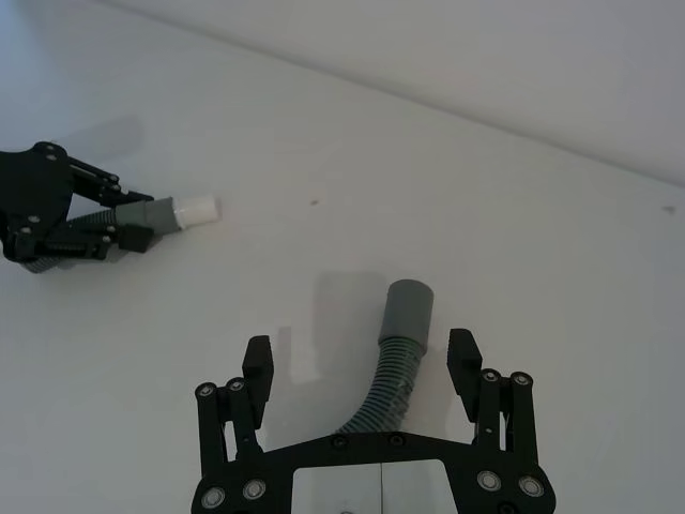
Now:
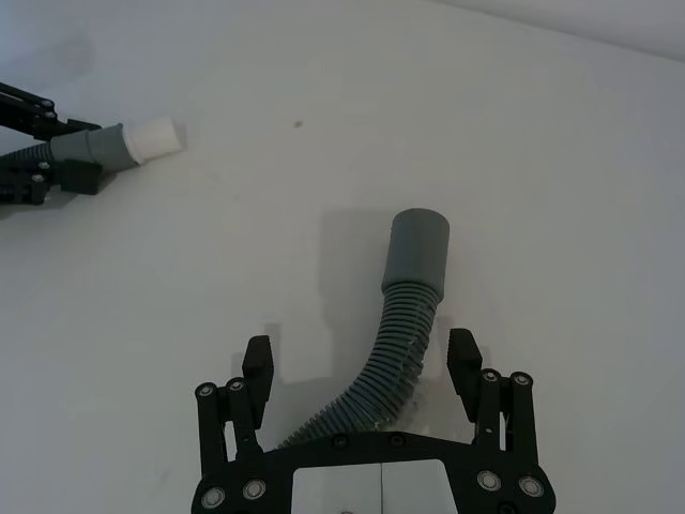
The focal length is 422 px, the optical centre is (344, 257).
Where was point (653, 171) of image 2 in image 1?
[600, 256]
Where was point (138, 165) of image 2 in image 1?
[181, 230]
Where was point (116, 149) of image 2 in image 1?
[166, 217]
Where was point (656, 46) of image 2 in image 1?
[606, 153]
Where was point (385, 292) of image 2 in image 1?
[381, 345]
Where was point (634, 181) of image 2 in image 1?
[584, 264]
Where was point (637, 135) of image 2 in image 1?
[588, 226]
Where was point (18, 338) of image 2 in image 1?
[78, 369]
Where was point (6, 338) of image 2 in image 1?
[68, 369]
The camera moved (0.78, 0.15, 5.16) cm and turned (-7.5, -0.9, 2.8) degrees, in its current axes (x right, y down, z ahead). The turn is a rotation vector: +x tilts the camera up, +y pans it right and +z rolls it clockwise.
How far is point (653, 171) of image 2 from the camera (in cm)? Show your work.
Same point in image 1: (600, 256)
Lens distortion: small
With the camera's turn undone = (600, 256) rotated by (7.5, 0.9, -2.8) degrees = (610, 187)
Parallax in x = 610 - 653 = -43 px
Pixels from centre = 610 - 344 = 266 px
Depth = (focal length * move right - pixels from centre * move ahead) / parallax = (422 * 0.78 - 266 * 5.16) / (-43) = (329.16 - 1372.56) / (-43) = -1043.4 / (-43) = 24.3 cm
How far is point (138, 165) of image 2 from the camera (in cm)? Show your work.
Same point in image 1: (181, 230)
Lens distortion: small
With the camera's turn undone = (181, 230) rotated by (7.5, 0.9, -2.8) degrees = (184, 182)
Parallax in x = 184 - 138 = 46 px
Pixels from centre = 184 - 344 = -160 px
Depth = (focal length * move right - pixels from centre * move ahead) / parallax = (422 * 0.78 - (-160) * 5.16) / 46 = (329.16 - (-825.6)) / 46 = 1154.76 / 46 = 25.1 cm
